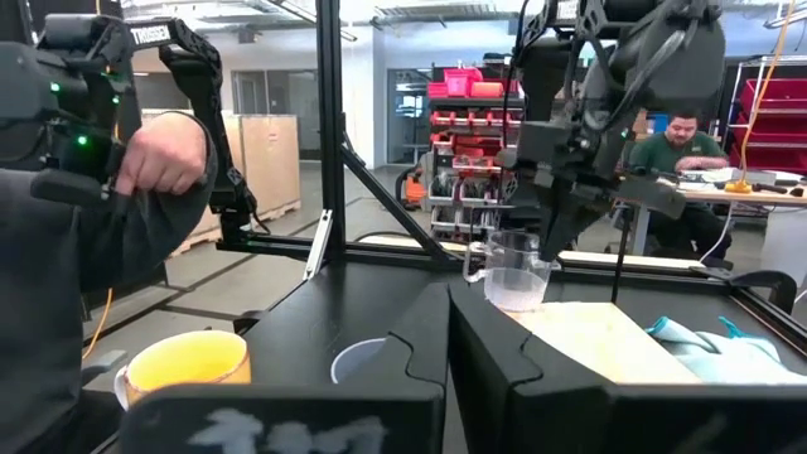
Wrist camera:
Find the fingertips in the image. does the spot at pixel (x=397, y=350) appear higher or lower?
Lower

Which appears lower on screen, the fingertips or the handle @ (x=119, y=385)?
The handle @ (x=119, y=385)

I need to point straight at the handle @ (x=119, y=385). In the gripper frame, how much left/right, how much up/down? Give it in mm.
left: 222 / down: 157

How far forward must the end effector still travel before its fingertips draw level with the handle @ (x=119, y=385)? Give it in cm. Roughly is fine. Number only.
15

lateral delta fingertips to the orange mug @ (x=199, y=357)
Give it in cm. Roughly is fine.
left: 18

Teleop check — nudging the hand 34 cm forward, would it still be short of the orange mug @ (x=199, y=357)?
No

